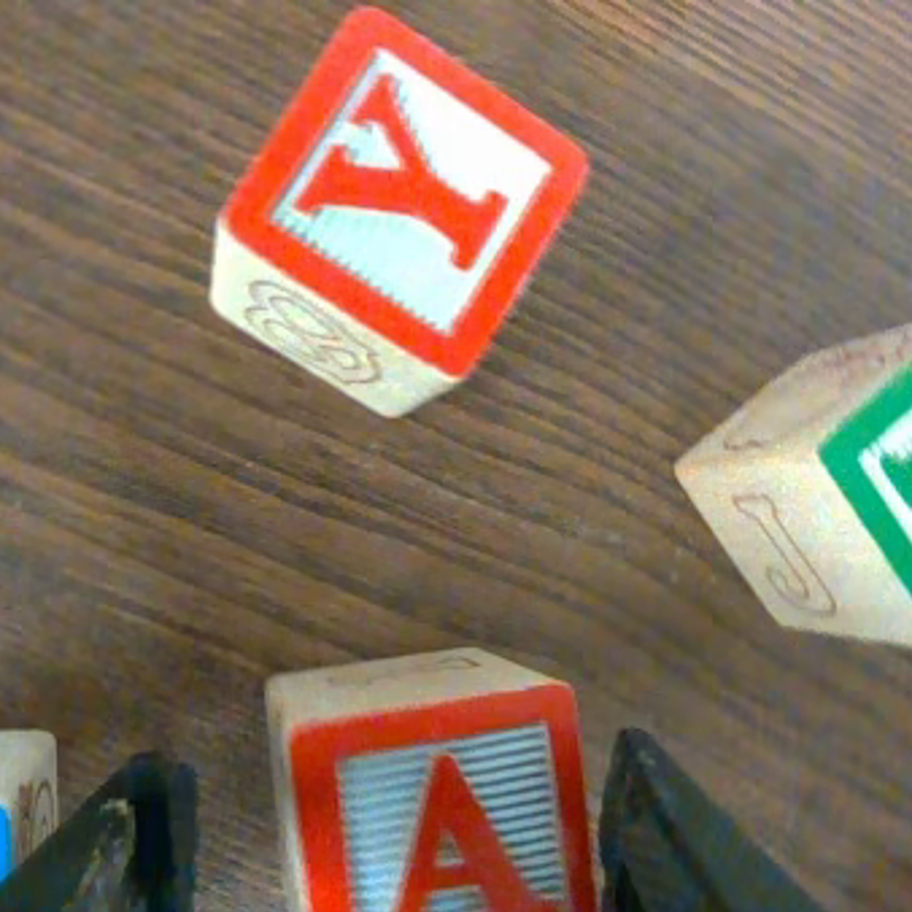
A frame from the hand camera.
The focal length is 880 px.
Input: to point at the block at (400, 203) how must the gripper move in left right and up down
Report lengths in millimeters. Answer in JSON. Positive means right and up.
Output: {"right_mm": 4, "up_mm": 58}
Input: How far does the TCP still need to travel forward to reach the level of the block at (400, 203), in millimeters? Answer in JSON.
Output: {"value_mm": 25}
